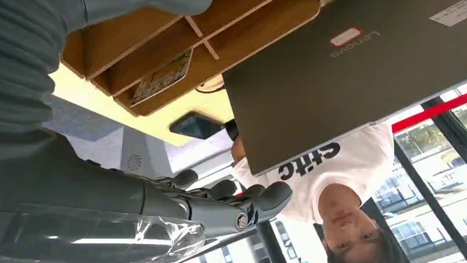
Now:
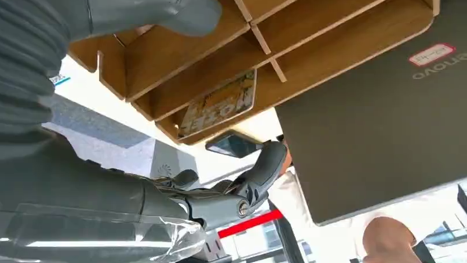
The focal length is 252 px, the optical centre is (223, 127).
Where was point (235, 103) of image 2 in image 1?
[174, 75]
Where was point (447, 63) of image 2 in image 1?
[355, 43]
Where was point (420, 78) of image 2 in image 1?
[336, 55]
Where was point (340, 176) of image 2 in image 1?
[272, 137]
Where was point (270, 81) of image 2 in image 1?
[209, 59]
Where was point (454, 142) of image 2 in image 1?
[352, 104]
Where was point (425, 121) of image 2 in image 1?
[335, 89]
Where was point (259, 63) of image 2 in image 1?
[194, 44]
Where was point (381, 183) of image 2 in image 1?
[301, 139]
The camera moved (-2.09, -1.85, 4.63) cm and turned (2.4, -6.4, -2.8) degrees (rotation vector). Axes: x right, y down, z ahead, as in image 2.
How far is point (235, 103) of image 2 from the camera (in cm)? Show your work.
Same point in image 1: (174, 75)
Lens distortion: small
With the camera's turn undone = (174, 75) rotated by (-2.4, 6.4, 2.8) degrees = (205, 85)
Disparity in x = 205 - 235 = -30 px
Pixels from centre = 205 - 223 = -18 px
Depth = (focal length * move right - pixels from centre * move ahead) / disparity = (252 * (-2.09) - (-18) * 4.63) / (-30) = (-526.68 - (-83.34)) / (-30) = -443.34 / (-30) = 14.8 cm
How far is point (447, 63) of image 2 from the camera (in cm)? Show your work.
Same point in image 1: (355, 43)
Lens distortion: small
With the camera's turn undone = (355, 43) rotated by (-2.4, 6.4, 2.8) degrees = (395, 57)
Disparity in x = 395 - 447 = -52 px
Pixels from centre = 395 - 223 = 172 px
Depth = (focal length * move right - pixels from centre * move ahead) / disparity = (252 * (-2.09) - 172 * 4.63) / (-52) = (-526.68 - 796.36) / (-52) = -1323.04 / (-52) = 25.4 cm
